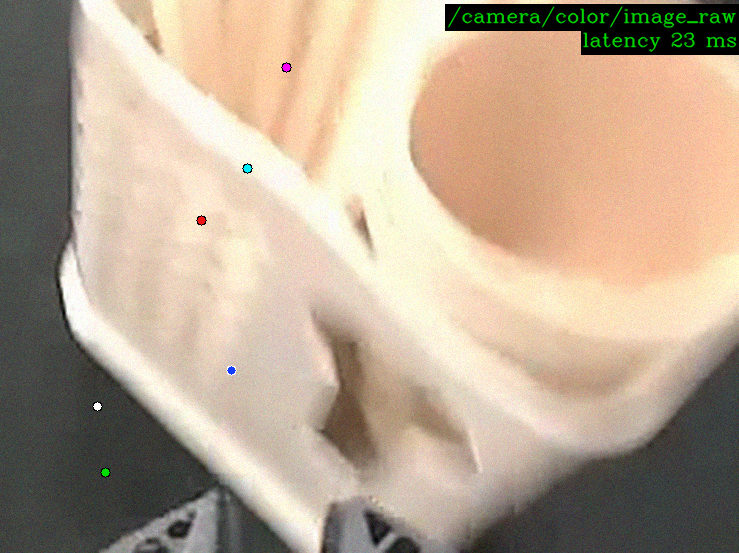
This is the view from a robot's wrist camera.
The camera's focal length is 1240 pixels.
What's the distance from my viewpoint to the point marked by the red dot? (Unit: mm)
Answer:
275
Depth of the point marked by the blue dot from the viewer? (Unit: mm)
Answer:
323
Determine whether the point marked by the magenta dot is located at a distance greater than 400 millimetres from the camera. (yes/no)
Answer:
No.
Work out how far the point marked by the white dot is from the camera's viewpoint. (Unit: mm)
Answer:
354
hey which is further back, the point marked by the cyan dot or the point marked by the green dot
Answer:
point marked by the green dot
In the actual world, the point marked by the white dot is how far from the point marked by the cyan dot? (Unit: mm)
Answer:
134
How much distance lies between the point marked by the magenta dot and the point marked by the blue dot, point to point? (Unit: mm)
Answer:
79
